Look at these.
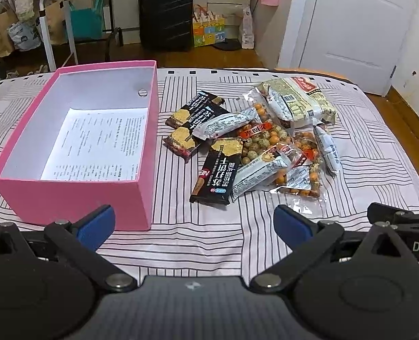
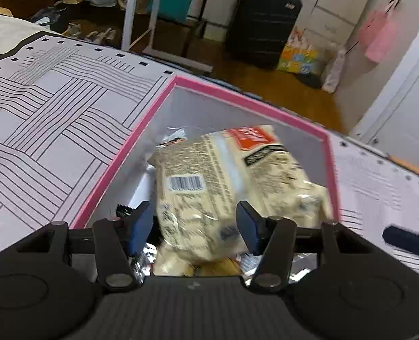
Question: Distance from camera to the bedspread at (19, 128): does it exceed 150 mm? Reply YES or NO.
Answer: YES

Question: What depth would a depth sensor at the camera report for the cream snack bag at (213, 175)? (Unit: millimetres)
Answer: 205 mm

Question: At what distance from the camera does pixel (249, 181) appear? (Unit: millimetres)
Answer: 190 mm

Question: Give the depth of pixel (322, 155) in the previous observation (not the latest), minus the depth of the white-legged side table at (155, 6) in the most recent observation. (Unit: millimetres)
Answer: -606 mm

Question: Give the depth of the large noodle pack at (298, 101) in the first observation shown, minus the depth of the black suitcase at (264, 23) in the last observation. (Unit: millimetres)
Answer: -774 mm

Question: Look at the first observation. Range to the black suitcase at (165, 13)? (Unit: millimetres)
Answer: 1389 mm

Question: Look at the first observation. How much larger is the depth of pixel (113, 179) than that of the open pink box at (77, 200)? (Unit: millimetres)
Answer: 122 mm

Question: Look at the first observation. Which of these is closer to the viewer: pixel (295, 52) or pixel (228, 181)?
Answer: pixel (228, 181)

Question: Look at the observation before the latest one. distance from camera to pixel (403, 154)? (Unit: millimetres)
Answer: 484 mm

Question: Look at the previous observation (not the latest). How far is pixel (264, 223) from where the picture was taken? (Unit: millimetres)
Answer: 350 mm

